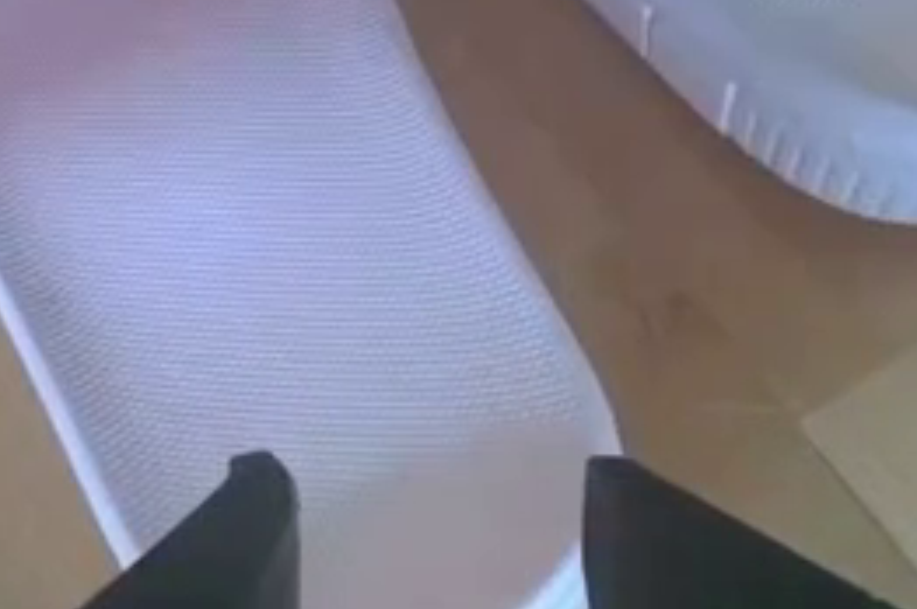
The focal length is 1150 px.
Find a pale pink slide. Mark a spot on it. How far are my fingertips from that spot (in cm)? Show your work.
Where the fingertips would meet: at (468, 516), depth ~ 10.9 cm
Pale pink slide: at (141, 64), depth ~ 20.9 cm
Forward = object depth - fingertip depth = 20.9 - 10.9 = 10.0 cm
Right of the fingertips ~ -5.0 cm
Down from the fingertips ~ -6.5 cm
Total distance = sqrt(forward**2 + right**2 + down**2) = sqrt(10.0**2 + (-5.0)**2 + (-6.5)**2) = 12.9 cm
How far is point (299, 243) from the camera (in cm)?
19.4
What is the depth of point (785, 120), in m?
0.197
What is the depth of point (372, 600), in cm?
16.5
